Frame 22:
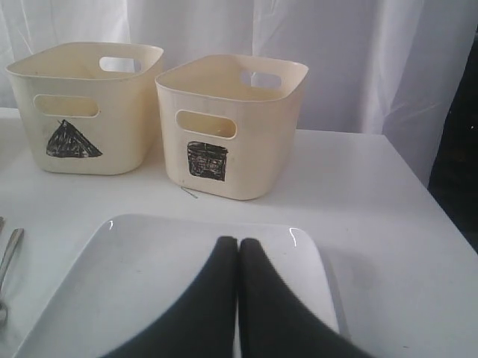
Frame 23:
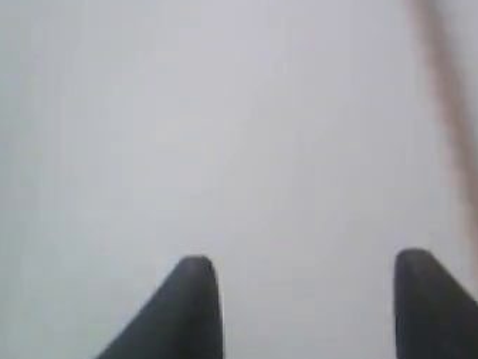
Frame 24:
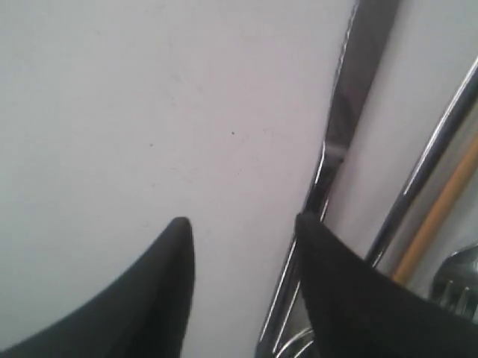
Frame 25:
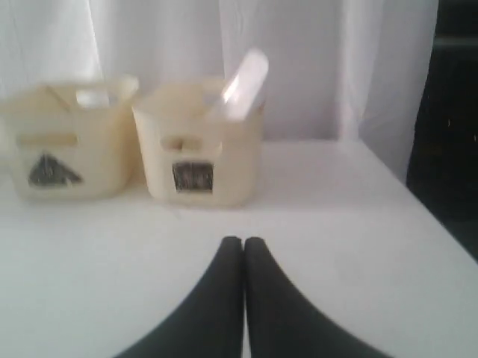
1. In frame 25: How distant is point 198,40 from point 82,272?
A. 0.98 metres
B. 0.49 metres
B
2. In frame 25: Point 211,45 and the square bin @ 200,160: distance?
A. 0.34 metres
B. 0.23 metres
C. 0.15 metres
A
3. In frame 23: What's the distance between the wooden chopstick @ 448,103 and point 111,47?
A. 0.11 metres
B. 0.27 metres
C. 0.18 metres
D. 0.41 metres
C
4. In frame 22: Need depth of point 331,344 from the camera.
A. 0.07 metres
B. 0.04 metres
A
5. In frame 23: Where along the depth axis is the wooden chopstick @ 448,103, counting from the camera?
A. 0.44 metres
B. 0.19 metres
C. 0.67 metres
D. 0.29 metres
D
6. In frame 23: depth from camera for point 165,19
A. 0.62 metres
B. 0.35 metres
B
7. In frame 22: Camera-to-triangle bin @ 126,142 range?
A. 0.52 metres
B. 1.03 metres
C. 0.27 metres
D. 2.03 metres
A
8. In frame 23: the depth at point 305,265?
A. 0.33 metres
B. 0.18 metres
A
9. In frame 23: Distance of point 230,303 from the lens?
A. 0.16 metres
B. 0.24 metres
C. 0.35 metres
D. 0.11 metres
C
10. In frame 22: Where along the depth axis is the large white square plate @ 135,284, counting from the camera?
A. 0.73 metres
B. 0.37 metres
B
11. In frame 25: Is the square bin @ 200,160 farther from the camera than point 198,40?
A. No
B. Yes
A
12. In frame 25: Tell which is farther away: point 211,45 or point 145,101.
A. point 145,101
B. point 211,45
B
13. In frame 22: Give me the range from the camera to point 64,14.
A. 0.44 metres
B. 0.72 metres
B
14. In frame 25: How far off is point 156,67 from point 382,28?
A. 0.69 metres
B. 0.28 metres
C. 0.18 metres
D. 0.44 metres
D
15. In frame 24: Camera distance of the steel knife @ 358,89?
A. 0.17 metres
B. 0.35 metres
A
